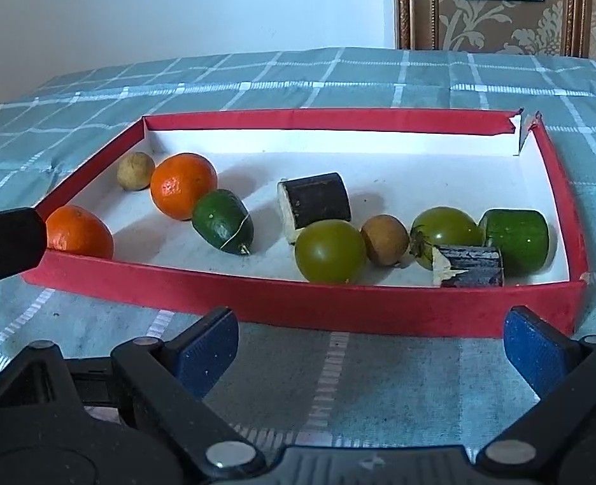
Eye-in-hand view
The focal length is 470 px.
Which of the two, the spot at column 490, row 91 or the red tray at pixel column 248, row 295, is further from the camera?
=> spot at column 490, row 91
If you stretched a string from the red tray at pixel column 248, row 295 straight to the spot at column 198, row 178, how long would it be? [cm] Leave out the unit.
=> 10.9
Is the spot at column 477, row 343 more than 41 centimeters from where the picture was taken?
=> No
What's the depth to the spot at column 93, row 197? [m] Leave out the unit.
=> 0.335
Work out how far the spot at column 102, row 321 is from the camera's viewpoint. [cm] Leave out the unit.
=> 23.9
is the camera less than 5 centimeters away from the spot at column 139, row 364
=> No
